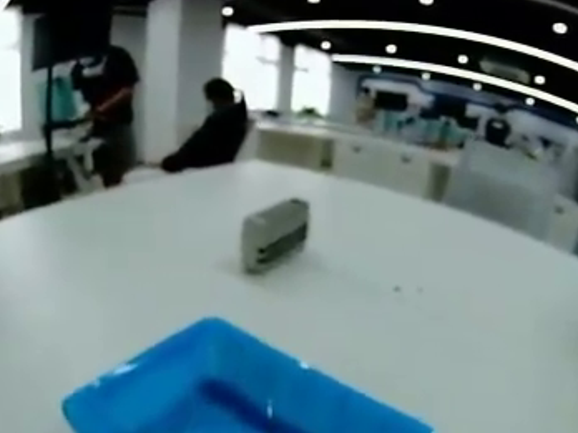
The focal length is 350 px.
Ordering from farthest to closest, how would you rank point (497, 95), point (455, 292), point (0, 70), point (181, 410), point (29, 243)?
point (497, 95) > point (0, 70) > point (29, 243) > point (455, 292) > point (181, 410)

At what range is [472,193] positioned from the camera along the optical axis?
132.1 centimetres

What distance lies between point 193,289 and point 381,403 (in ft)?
0.834

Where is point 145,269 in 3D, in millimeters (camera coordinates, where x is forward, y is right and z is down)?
(401, -175, 61)

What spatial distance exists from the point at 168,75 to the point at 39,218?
342.8 centimetres

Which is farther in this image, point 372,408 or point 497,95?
point 497,95

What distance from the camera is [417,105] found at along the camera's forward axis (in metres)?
4.955

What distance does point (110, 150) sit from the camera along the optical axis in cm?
218.8

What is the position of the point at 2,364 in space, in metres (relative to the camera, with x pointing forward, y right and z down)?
(0.211, -0.251, 0.116)

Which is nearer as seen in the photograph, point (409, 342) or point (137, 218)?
point (409, 342)

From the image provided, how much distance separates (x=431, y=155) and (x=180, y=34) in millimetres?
2767

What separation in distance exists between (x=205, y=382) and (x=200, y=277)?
0.178 meters

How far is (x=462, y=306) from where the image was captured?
38.5 cm

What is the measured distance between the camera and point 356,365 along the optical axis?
0.894 feet

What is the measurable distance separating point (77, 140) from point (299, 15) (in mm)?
3770

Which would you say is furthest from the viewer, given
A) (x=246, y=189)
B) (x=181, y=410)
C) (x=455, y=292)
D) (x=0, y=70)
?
(x=0, y=70)

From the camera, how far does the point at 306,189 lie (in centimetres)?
85.4

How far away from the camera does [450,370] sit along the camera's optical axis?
27.2cm

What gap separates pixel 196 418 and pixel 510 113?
5.624 metres

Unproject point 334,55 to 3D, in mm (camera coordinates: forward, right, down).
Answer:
(5672, 813, -2839)

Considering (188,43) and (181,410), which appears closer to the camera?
(181,410)

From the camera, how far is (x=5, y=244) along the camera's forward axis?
44.6 cm

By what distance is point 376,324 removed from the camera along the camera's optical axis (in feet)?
1.099
